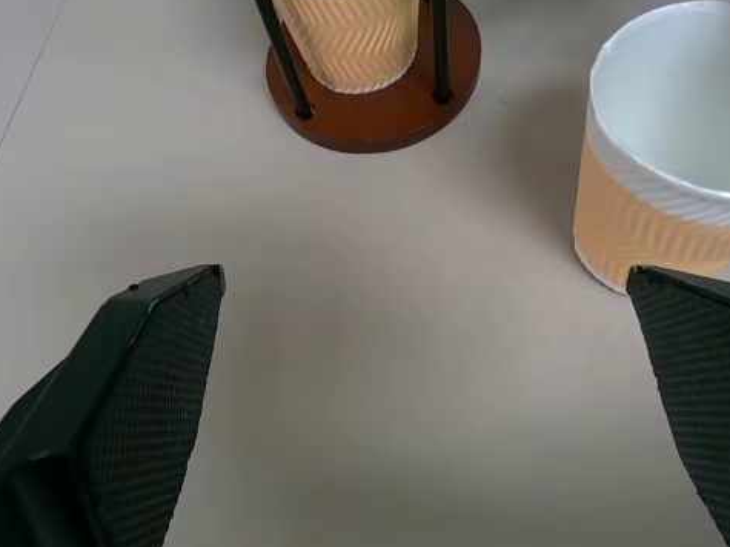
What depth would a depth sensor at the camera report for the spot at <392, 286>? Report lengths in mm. 249 millimeters.
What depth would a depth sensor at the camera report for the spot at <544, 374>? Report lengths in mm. 227 millimeters.
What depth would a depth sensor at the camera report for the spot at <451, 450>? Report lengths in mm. 222 millimeters.
